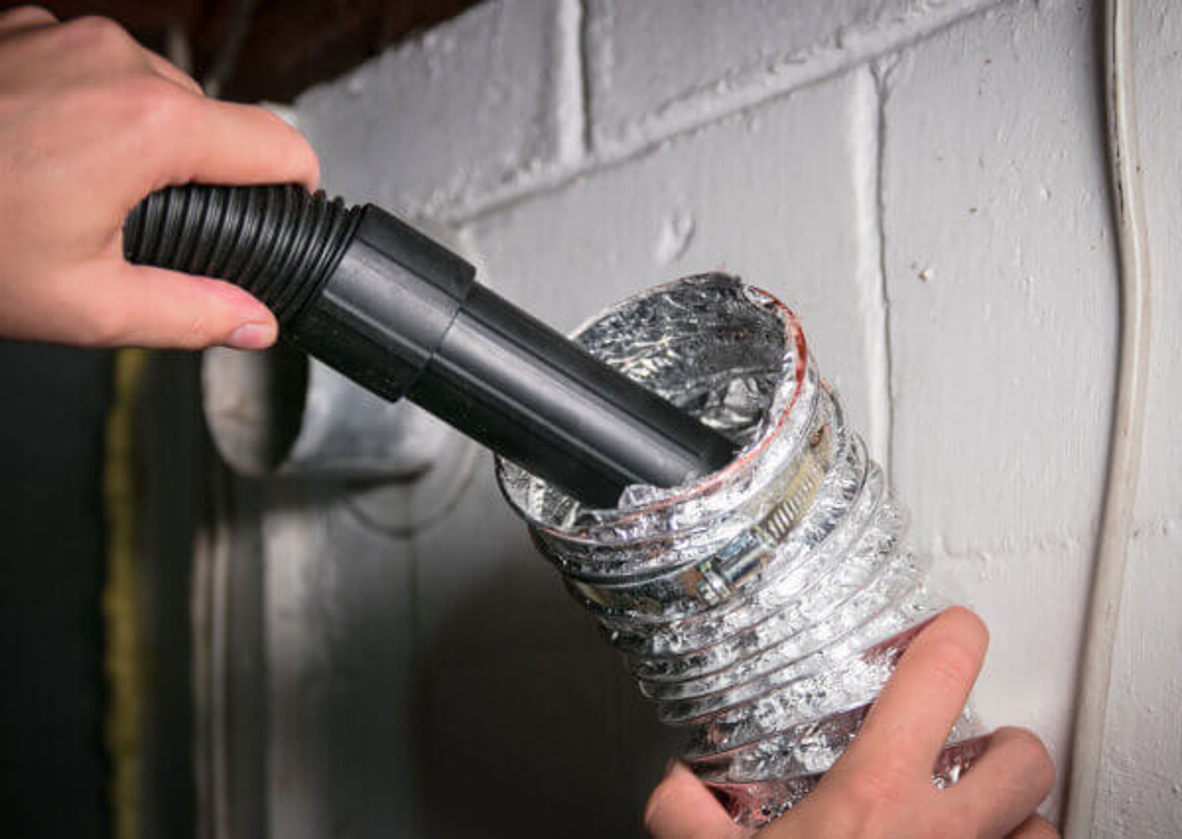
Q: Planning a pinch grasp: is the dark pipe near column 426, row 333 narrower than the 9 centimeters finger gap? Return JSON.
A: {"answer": true}
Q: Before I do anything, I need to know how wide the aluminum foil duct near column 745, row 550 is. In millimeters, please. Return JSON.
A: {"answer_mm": 115}
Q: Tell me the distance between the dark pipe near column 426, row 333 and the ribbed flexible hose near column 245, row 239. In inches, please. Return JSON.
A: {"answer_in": 2.5}
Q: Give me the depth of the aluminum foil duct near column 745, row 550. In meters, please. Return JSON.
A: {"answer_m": 0.496}
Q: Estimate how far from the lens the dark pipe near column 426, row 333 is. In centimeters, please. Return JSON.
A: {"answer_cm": 48.6}
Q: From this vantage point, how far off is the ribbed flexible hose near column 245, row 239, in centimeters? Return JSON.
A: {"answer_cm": 46.8}
